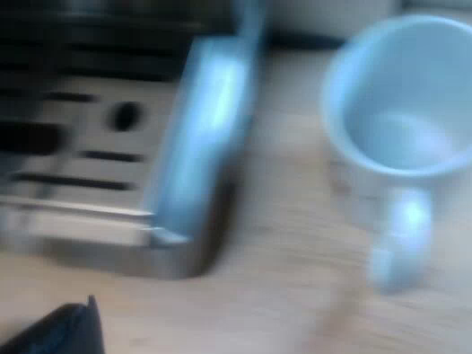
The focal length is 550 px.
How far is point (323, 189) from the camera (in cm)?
33.4
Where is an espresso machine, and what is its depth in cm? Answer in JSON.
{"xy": [128, 94], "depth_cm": 30.0}
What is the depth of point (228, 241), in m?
0.329
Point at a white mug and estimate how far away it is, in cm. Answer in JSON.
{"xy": [422, 96], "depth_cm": 30.0}
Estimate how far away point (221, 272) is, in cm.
32.4
